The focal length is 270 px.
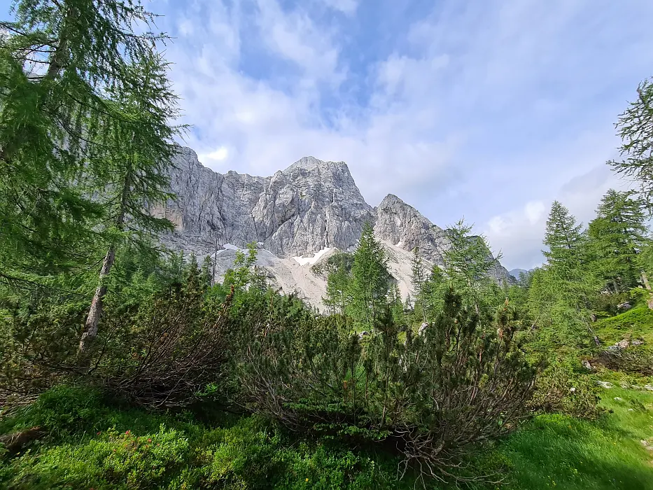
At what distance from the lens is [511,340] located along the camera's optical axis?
12.5 ft

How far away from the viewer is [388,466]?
4.44 metres

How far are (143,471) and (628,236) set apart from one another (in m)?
35.8

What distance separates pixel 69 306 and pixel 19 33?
19.5ft

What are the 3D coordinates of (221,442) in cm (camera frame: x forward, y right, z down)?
(437, -170, 321)

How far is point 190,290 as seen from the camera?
22.9ft

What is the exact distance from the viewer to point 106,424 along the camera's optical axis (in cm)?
424

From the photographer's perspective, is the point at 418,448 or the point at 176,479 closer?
the point at 176,479

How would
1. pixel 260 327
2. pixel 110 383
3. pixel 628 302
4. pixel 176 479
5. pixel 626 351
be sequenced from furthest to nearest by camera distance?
1. pixel 628 302
2. pixel 626 351
3. pixel 260 327
4. pixel 110 383
5. pixel 176 479

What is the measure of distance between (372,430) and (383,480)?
78cm

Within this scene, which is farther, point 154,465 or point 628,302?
point 628,302

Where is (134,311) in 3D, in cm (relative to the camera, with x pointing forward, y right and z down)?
(560, -399, 139)

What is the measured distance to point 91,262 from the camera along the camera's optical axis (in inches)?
295

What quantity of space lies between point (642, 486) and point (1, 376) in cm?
1126

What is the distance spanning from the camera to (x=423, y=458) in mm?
4371

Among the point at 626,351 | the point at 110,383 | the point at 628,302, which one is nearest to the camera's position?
the point at 110,383

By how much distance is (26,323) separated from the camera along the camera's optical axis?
4828 millimetres

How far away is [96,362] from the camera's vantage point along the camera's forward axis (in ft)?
15.7

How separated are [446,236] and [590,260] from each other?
1598cm

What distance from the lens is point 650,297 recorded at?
18.4 metres

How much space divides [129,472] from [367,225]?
27.1m

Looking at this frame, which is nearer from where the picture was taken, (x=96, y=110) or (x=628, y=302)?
(x=96, y=110)

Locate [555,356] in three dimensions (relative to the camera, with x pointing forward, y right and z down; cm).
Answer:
(1133, 964, 470)
